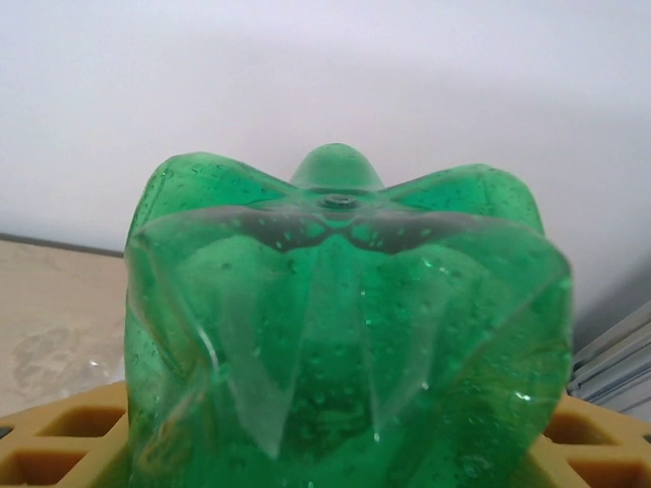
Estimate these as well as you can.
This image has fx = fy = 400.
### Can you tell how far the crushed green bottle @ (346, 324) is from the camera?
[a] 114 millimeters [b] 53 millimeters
b

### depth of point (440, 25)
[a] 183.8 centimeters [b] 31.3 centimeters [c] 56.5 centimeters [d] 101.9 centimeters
b

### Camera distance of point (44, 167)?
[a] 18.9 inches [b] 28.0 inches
a

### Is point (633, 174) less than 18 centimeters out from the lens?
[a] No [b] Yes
a

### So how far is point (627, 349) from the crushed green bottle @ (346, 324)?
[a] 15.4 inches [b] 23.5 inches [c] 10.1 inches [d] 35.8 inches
b

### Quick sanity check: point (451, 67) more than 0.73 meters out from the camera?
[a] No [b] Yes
a

